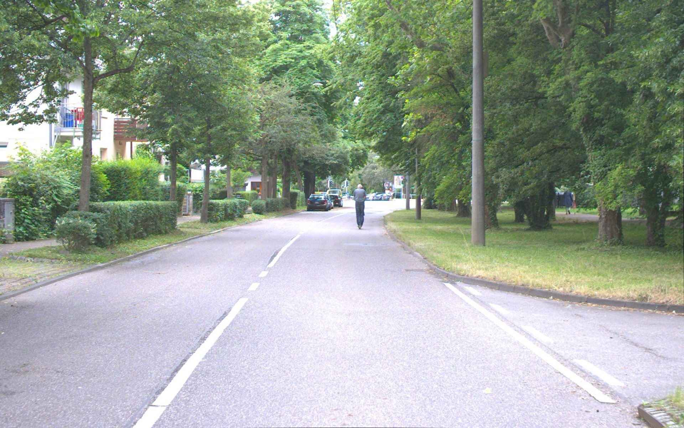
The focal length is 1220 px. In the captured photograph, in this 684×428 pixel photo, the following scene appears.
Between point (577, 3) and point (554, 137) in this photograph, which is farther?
point (554, 137)

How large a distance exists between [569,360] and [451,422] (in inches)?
136

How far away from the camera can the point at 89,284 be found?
19.9m

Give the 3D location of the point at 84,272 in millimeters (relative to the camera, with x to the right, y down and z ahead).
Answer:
(-4661, 1142, 22330)

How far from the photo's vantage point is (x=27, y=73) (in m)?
26.8

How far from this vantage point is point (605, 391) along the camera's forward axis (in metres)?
9.48

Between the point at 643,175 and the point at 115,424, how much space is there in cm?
1892

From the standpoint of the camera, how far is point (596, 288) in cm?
1797

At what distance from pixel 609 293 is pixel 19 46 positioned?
13.1m

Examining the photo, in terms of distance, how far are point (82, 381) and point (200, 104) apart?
32.7 metres

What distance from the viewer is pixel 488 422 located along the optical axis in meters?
8.13

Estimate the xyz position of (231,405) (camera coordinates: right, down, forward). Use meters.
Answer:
(-0.77, 1.38, 8.70)

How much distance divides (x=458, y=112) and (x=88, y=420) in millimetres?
35691

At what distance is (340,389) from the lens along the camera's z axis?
945 centimetres

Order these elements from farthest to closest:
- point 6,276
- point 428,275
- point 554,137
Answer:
point 554,137
point 428,275
point 6,276

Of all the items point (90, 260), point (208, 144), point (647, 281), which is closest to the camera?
point (647, 281)

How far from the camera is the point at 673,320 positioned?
50.6 ft

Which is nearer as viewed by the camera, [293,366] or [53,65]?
[293,366]

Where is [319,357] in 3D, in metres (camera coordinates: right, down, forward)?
(-0.18, 1.34, 11.16)

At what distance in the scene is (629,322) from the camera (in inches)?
590

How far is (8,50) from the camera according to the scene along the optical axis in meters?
24.5

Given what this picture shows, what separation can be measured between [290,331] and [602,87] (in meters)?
17.3

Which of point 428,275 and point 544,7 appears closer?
point 428,275
